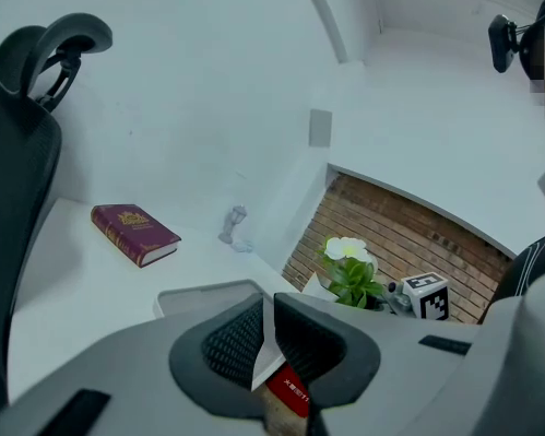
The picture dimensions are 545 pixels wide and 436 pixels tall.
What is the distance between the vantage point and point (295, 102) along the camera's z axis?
733 millimetres

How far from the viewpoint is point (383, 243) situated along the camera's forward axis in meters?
0.834

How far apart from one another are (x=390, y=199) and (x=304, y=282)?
73.6cm

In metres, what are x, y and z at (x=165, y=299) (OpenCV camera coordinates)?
(-0.197, 0.154, 0.255)

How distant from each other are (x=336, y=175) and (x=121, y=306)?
1.189 metres

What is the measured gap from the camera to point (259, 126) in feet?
2.170

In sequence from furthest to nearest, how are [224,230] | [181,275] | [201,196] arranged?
[224,230], [201,196], [181,275]

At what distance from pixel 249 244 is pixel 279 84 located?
0.757m

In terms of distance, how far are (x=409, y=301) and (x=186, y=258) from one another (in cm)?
53.4

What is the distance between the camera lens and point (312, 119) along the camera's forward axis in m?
0.864

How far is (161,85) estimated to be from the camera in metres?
0.341

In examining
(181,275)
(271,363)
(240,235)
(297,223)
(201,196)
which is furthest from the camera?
(297,223)

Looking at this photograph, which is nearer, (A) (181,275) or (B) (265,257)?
(A) (181,275)

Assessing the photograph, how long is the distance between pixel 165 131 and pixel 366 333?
0.613 meters

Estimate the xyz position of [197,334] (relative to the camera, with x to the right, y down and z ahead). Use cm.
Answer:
(-3.1, 5.0, 5.7)

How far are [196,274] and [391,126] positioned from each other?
1.196m

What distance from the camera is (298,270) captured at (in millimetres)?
1065

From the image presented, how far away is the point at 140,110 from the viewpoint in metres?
0.339

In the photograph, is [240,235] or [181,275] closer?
[181,275]

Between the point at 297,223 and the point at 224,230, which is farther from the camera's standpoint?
the point at 297,223

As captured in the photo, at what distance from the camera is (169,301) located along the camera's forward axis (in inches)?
10.24

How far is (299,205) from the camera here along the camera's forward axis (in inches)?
36.99

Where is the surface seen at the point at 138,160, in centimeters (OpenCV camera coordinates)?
(-41.1, -17.7, 40.1)
